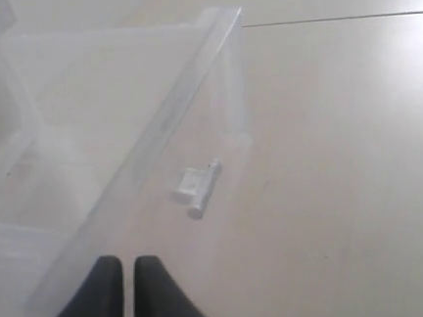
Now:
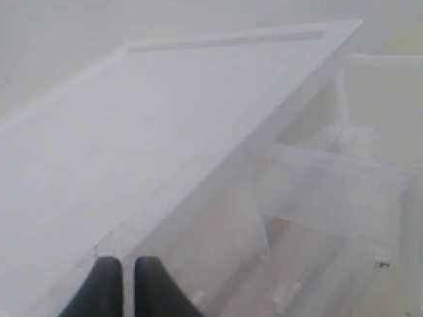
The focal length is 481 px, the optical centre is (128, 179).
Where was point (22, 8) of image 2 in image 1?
out of view
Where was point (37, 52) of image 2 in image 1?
out of view
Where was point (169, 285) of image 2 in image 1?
on the gripper
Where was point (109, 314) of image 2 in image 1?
on the gripper
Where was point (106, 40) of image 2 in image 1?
out of view
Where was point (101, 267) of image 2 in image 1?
on the gripper
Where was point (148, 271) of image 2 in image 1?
on the gripper
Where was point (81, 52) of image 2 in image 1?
out of view
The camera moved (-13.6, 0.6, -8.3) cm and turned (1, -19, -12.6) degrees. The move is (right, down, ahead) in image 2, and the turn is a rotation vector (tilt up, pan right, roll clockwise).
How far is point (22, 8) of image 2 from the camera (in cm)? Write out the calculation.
In image 1: out of view, so can't triangulate
Depth ≈ 46.2 cm
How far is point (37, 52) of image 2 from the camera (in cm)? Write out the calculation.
In image 1: out of view, so can't triangulate
Depth ≈ 48.2 cm
